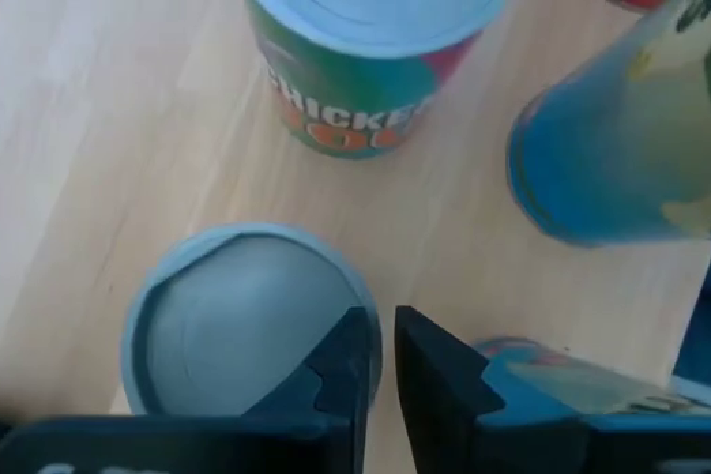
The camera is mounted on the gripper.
TCP line-up move for the green can at x=352, y=82 ... left by 6 mm and up by 57 mm
forward distance from fingertips along the approach axis to the green can at x=352, y=82 ... 9 mm
